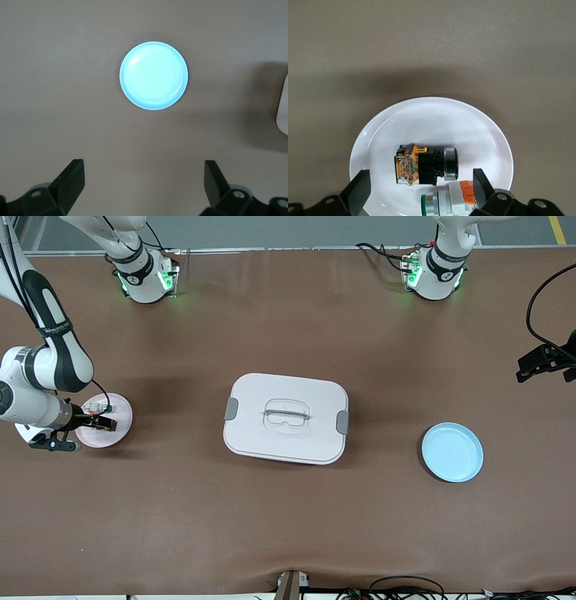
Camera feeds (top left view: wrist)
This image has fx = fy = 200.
(1) For the light blue plate at pixel (153, 75), is its width over 0.1 metres?
A. Yes B. No
Solution: A.
(2) Please report the distance between the lens and the light blue plate at pixel (153, 75).
A. 0.570 metres B. 0.993 metres
Solution: A.
